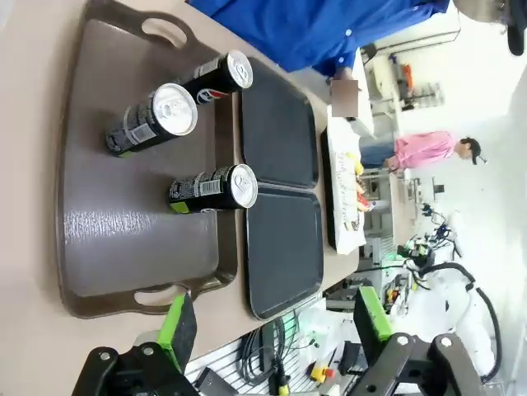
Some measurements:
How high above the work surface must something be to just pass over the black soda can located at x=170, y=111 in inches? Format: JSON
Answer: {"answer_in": 4.8}
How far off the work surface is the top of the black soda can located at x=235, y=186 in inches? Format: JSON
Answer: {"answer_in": 4.8}
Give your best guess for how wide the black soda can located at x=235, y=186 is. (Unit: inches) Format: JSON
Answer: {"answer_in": 1.8}
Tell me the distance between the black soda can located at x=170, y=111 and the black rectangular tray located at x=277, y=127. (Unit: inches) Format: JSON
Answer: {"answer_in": 16.9}
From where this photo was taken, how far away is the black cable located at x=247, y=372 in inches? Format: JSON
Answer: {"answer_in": 28.2}
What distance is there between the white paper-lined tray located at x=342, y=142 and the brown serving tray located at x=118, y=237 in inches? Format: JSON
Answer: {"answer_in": 30.0}
